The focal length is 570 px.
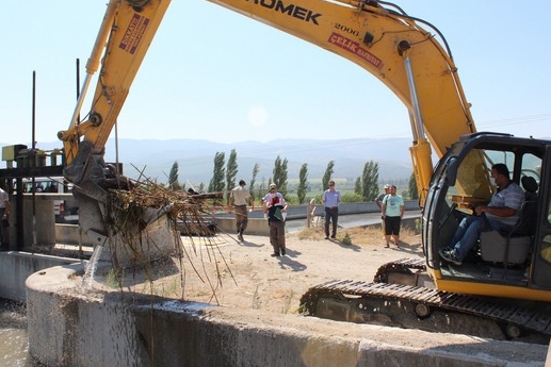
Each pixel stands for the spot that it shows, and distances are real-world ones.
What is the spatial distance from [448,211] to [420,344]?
2.01 meters

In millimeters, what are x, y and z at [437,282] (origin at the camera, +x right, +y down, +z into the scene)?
(1671, 1023, 5868)

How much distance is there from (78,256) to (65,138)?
538 centimetres

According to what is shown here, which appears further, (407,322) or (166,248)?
(166,248)

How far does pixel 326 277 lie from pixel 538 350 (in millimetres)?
5376

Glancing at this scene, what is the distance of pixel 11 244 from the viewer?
12.7 m

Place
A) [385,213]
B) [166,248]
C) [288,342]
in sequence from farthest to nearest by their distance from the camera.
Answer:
[385,213], [166,248], [288,342]

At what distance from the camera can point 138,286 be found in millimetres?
8444

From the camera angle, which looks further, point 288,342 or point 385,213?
point 385,213

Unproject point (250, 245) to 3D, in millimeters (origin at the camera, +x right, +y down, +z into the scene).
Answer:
(-586, 1480, 13650)

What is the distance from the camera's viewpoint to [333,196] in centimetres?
1442

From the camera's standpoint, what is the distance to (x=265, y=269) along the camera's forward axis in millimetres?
10381

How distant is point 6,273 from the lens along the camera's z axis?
12226mm

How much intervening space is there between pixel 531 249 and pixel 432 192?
1.13 m

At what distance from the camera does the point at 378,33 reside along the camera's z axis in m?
6.79

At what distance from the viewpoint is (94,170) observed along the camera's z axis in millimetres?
6870

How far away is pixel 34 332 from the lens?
7.61m

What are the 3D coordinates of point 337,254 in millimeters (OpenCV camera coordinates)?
(1343, 1551, 12368)

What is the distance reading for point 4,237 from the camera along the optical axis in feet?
41.7

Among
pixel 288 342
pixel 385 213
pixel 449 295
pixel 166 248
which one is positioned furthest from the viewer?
pixel 385 213

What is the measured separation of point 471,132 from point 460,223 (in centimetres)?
132

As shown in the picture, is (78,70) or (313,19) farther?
(78,70)

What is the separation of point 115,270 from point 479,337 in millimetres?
4834
